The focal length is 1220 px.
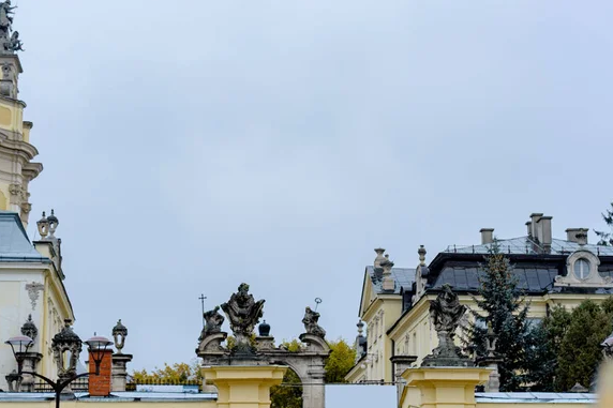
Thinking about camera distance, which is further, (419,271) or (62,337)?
(419,271)

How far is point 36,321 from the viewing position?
4271 cm

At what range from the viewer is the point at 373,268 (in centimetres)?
7905

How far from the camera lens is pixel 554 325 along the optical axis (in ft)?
178

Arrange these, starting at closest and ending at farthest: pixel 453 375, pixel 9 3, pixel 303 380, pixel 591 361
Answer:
1. pixel 453 375
2. pixel 303 380
3. pixel 591 361
4. pixel 9 3

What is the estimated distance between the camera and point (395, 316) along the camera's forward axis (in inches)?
2915

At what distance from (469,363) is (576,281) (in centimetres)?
3644

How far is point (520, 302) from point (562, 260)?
338 inches

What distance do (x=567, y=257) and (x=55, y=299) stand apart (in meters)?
27.0

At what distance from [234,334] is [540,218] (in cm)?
4404

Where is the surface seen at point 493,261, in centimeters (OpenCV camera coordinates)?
(839, 260, 5491)

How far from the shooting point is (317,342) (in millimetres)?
34275

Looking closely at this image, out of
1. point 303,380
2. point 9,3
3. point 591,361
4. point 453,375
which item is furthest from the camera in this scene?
point 9,3

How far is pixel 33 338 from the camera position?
4011 centimetres

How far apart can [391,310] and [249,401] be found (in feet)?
159

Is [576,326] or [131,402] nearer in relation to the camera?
[131,402]

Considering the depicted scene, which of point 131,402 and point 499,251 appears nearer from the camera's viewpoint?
point 131,402

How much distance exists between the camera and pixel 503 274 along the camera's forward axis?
5457 cm

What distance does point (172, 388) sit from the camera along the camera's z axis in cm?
3177

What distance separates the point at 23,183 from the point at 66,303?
243 inches

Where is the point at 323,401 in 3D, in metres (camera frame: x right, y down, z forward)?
(0.44, 5.27, 32.71)

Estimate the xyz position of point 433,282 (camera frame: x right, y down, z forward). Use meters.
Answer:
(6.53, 4.02, 62.98)

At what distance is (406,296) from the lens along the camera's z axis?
71353 mm
